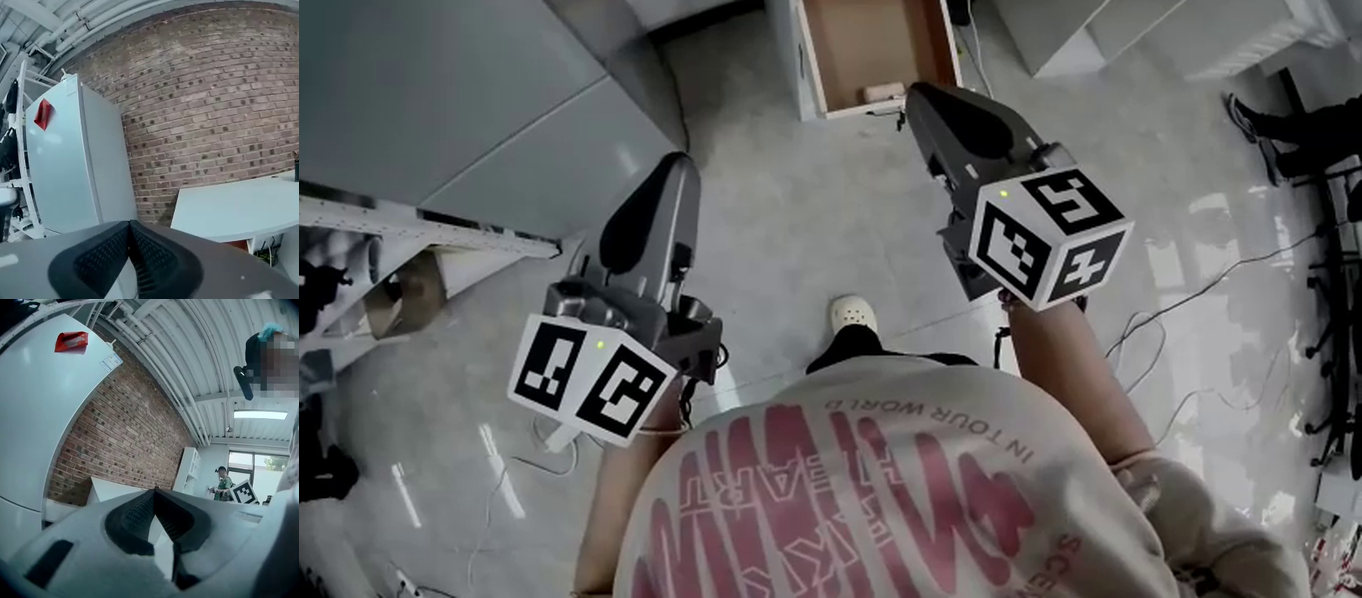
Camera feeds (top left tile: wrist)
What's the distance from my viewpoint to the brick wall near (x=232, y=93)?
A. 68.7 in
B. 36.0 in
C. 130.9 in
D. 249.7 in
B. 36.0 in
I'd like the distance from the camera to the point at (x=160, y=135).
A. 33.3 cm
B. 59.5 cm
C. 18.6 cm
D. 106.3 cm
D. 106.3 cm
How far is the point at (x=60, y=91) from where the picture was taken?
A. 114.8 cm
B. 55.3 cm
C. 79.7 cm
B. 55.3 cm
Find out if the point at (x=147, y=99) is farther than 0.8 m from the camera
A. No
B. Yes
B. Yes
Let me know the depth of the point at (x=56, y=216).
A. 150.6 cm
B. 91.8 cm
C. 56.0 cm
C. 56.0 cm
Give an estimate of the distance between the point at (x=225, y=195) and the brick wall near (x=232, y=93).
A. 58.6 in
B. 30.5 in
B. 30.5 in
